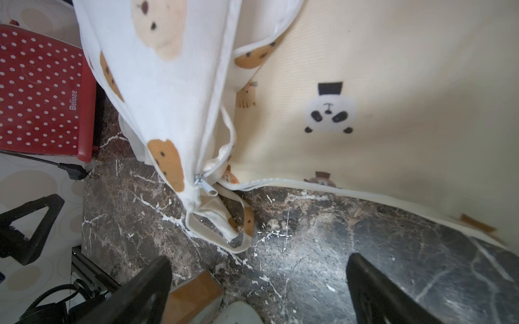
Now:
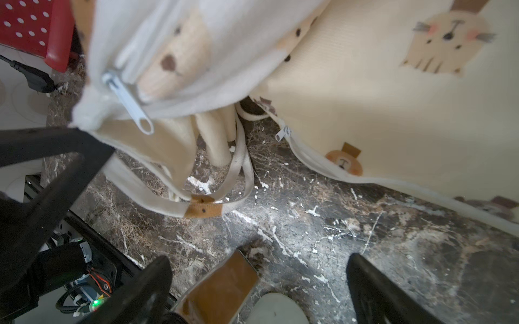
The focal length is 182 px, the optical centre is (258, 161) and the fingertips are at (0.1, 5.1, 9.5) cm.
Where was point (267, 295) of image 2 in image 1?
[231, 305]
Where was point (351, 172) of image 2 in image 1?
[232, 182]
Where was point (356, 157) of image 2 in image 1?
[230, 170]
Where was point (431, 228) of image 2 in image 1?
[323, 211]
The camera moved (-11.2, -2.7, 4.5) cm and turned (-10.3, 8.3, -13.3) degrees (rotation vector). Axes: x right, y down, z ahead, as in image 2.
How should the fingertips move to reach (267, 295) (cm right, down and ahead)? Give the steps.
Match in image 1: (231, 305)
Lens distortion: small
With the camera's turn undone = (231, 305) rotated by (10.3, -8.3, 13.3) degrees = (181, 251)
Parallax in x = 181 − 267 = -86 px
Pixels from centre = 181 − 258 = -77 px
Depth = (focal length × move right − pixels from centre × move ahead) / parallax = (182 × (-11.2) − (-77) × 4.5) / (-86) = (-2038.4 − (-346.5)) / (-86) = -1691.9 / (-86) = 19.7 cm
Right of the camera ≈ 1.0 cm
Down from the camera ≈ 13.6 cm
From the fingertips = (right, down, depth) − fingertips = (1.0, 13.6, 19.7) − (0.1, 5.1, 9.5) = (0.9, 8.5, 10.2) cm
Would the fingertips close on that exact spot? no
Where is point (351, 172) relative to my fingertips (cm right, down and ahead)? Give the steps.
Match in image 1: (232, 182)
Lens distortion: small
With the camera's turn undone = (232, 182) rotated by (10.3, -8.3, 13.3) degrees = (204, 140)
Parallax in x = 204 − 351 = -147 px
Pixels from centre = 204 − 258 = -54 px
Depth = (focal length × move right − pixels from centre × move ahead) / parallax = (182 × (-11.2) − (-54) × 4.5) / (-147) = (-2038.4 − (-243)) / (-147) = -1795.4 / (-147) = 12.2 cm
Right of the camera = (x − centre x) × depth / focal length = (351 − 258) × 12.2 / 182 = 6.2 cm
Down from the camera = (y − centre y) × depth / focal length = (172 − 161) × 12.2 / 182 = 0.7 cm
From the fingertips = (right, down, depth) − fingertips = (6.2, 0.7, 12.2) − (0.1, 5.1, 9.5) = (6.1, -4.4, 2.7) cm
Would the fingertips close on that exact spot? no
